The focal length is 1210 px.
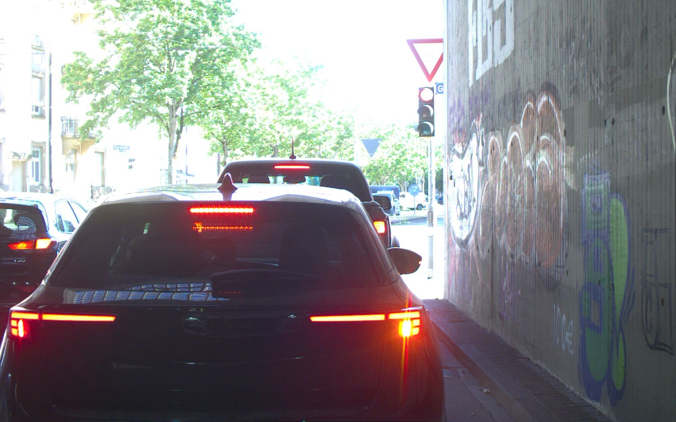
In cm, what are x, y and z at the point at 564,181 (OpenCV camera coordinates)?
(171, -18, 900)

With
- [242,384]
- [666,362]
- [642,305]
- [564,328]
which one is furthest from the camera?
[564,328]

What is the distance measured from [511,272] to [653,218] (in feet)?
15.6

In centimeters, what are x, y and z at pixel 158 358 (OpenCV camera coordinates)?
(-62, 53, 426)

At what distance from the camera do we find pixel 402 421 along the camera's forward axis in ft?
14.4

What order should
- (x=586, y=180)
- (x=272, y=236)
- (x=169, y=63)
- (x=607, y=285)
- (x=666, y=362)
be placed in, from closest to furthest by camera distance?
(x=272, y=236), (x=666, y=362), (x=607, y=285), (x=586, y=180), (x=169, y=63)

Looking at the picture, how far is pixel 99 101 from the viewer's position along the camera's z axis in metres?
65.0

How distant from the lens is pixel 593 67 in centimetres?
804

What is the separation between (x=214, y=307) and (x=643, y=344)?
3326 mm

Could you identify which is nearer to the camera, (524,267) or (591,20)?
(591,20)

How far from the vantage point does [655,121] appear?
21.6 ft

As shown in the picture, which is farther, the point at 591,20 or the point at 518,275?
the point at 518,275

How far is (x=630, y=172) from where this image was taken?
7.12 meters

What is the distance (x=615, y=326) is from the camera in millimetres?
7512

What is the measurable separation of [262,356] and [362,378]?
0.39m

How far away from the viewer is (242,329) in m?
4.24

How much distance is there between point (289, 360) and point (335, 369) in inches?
6.6

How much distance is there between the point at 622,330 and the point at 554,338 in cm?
214

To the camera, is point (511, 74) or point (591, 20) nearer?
point (591, 20)

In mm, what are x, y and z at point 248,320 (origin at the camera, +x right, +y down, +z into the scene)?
(-306, 397, 4222)

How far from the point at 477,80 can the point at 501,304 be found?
2956 mm

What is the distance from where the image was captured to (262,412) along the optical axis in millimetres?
4247

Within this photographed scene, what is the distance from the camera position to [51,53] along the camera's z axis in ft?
196
